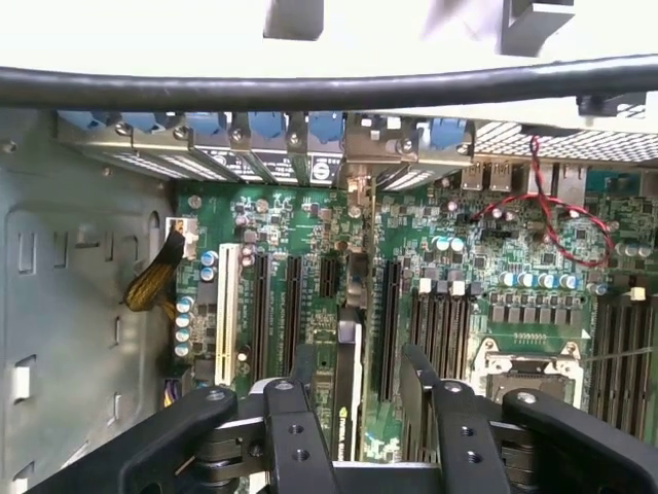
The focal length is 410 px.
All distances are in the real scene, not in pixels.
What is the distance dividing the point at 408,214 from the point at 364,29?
0.126 meters

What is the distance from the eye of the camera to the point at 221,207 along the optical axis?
0.255 metres

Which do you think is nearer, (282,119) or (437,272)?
(282,119)

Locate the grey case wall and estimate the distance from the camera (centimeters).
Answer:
[62,310], 15.4 centimeters

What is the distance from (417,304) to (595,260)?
0.399 ft

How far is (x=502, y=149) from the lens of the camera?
207 mm

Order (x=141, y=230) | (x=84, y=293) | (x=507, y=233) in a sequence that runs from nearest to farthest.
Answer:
(x=84, y=293) < (x=141, y=230) < (x=507, y=233)

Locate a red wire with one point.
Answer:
(555,220)

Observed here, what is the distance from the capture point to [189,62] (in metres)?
0.100

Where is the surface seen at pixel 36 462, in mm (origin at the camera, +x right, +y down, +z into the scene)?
(-105, 76, 144)

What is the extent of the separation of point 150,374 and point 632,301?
0.989 feet

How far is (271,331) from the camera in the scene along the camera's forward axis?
0.257 metres

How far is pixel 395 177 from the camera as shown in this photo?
185 mm

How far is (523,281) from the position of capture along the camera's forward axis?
25.5cm

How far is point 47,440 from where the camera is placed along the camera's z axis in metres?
0.149

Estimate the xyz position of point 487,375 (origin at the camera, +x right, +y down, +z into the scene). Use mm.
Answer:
(104, 81, 263)

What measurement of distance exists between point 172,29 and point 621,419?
396 mm

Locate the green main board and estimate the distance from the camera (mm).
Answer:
(463,258), 260 mm

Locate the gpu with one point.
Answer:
(350,395)

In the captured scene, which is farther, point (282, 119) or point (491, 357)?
point (491, 357)

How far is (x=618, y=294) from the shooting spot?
261 mm
